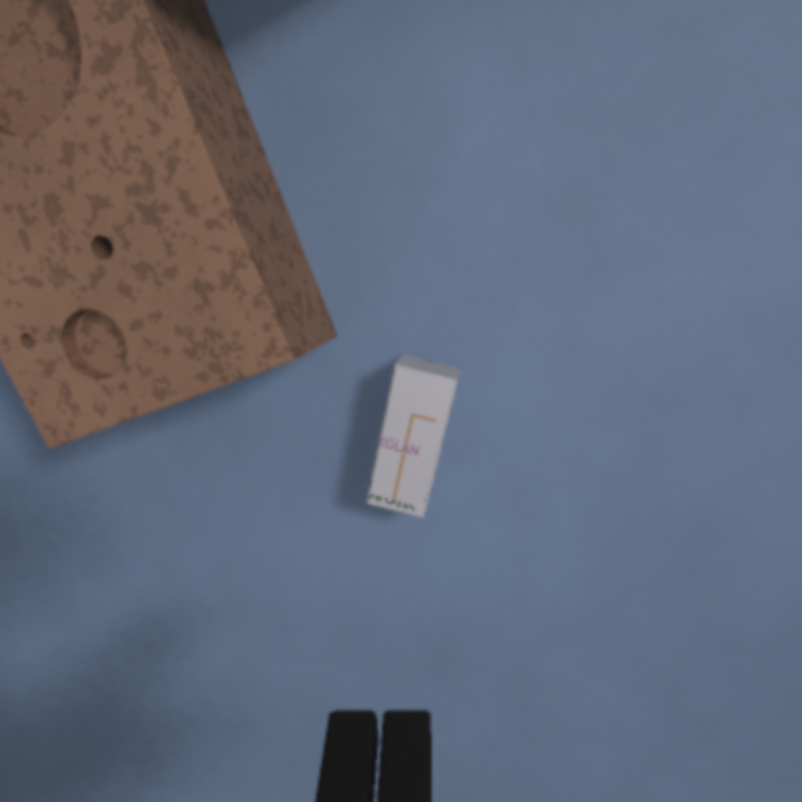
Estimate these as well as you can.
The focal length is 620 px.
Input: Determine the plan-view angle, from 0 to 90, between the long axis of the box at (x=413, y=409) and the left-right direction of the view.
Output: about 78 degrees
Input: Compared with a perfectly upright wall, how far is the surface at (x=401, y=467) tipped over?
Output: about 90 degrees
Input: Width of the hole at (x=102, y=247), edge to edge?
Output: about 0.7 centimetres
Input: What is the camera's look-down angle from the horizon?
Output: about 73 degrees
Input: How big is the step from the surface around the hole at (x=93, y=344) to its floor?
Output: about 0.6 centimetres
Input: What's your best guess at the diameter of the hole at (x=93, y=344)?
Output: about 2.0 centimetres
